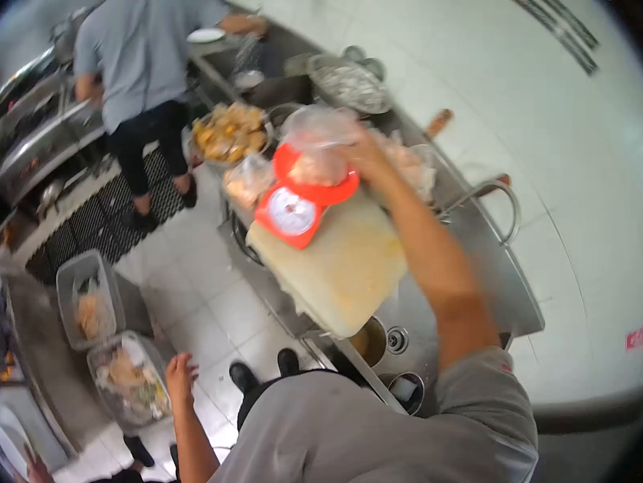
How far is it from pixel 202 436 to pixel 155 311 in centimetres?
100.8

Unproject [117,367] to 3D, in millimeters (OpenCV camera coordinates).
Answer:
(-728, 457, 575)

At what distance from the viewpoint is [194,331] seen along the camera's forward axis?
44.47 inches

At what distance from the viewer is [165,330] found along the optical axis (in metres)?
1.076

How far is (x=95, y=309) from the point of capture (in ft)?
2.150

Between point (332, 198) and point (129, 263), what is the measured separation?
132.9 centimetres

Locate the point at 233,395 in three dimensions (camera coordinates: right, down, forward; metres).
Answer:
(-0.442, 0.798, 1.038)

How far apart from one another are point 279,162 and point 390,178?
21.0cm

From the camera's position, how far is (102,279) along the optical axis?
0.682m

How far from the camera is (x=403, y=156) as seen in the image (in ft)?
2.054

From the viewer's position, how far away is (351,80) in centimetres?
67.5

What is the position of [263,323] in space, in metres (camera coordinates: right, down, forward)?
(-0.307, 0.437, 1.251)

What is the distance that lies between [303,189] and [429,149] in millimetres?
456

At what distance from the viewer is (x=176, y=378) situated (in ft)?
1.253

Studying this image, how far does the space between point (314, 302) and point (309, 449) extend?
0.352 metres

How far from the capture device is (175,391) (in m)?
0.352

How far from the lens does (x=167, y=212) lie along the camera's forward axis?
1.302 m

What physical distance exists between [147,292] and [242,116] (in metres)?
1.097
